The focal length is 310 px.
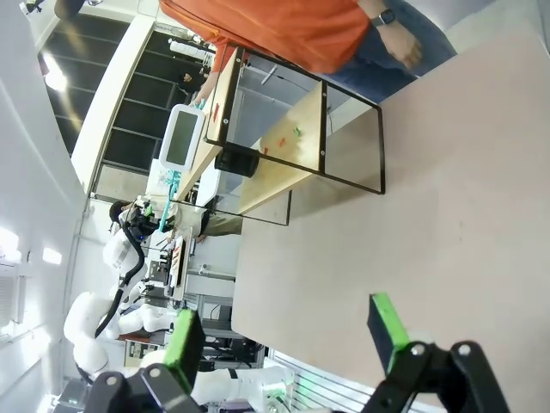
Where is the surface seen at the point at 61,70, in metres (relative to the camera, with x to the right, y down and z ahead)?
(-4.287, -2.851, 4.635)

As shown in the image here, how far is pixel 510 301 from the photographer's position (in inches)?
12.21

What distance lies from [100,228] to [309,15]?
226.79 inches

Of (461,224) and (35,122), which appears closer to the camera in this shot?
(461,224)

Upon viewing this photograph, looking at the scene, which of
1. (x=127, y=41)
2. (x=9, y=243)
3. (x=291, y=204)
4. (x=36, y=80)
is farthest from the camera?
(x=127, y=41)

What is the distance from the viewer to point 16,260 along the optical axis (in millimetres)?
2376

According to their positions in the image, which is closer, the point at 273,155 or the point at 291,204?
the point at 273,155

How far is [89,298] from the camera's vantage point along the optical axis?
0.979 m

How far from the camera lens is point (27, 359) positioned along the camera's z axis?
8.658 feet

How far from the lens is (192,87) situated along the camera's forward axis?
5.606 meters

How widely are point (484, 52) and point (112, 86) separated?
20.290 ft

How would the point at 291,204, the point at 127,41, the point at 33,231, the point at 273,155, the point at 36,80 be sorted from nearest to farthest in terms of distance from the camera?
the point at 273,155 < the point at 291,204 < the point at 36,80 < the point at 33,231 < the point at 127,41

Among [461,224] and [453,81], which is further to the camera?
[453,81]

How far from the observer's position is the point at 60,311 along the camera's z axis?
173.39 inches

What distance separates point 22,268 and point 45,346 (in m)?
1.680

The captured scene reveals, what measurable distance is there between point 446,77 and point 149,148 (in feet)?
18.790

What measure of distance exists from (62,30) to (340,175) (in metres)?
7.247

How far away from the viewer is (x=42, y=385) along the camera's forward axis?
332.2cm

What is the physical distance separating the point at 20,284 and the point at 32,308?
82.0cm

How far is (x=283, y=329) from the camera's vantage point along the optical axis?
0.821m

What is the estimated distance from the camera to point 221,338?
266.7 centimetres

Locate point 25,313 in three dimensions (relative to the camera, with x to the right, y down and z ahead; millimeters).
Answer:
(-3053, 1229, 2719)

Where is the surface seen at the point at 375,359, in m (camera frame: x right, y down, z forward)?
(0.184, 0.269, 0.503)
